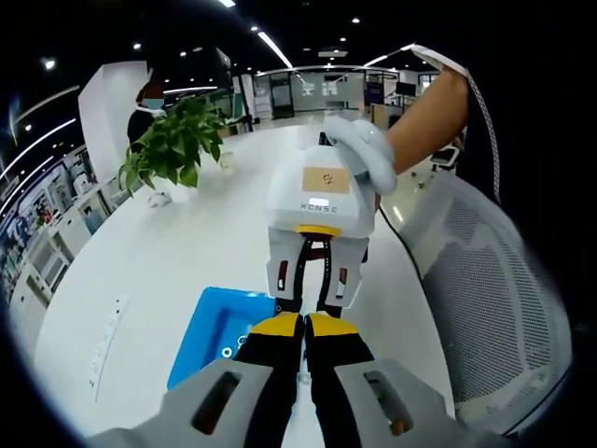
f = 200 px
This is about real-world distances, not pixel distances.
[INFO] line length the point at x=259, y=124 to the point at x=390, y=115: 381 centimeters
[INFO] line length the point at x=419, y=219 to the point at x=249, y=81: 676 centimeters
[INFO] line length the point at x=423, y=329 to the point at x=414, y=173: 262 centimeters
